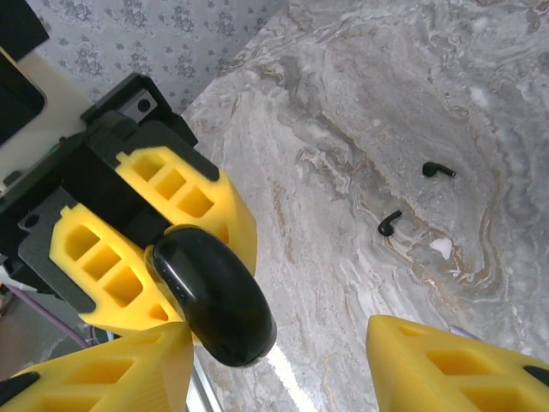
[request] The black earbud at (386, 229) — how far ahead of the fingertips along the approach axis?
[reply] About 23.9 centimeters
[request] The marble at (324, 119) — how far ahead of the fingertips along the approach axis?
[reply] About 40.9 centimeters
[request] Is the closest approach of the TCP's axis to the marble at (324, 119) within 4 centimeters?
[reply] No
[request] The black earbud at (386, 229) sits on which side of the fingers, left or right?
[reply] Right
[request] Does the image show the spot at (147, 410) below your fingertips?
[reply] Yes
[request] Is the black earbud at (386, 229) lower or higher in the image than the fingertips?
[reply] Higher
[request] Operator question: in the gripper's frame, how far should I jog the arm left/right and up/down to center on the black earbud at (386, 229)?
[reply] 11.7 centimeters to the right; 10.1 centimeters down
